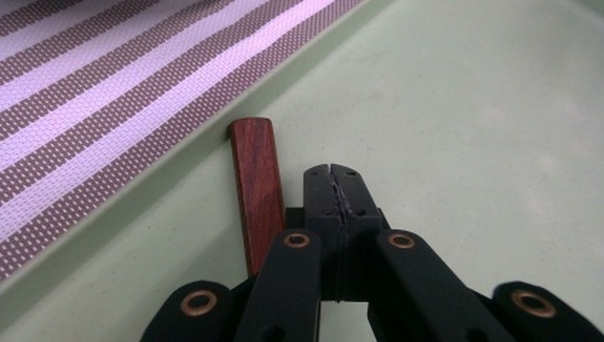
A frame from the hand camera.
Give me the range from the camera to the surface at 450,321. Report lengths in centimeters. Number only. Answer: 4.8
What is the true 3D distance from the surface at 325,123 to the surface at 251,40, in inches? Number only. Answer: 2.3
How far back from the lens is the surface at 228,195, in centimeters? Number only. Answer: 11.7
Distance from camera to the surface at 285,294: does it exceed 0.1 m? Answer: No
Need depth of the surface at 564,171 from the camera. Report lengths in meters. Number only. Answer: 0.148
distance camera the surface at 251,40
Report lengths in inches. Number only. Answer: 6.0
